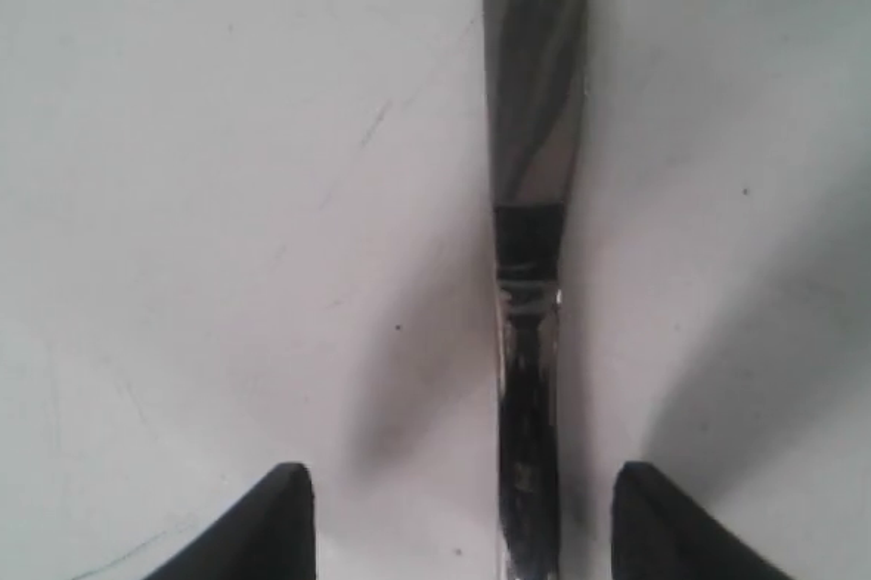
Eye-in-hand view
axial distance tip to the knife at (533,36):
2.8cm
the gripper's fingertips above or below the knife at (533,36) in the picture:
below
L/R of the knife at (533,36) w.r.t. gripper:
right
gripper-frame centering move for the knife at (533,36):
1.1cm right and 7.4cm up
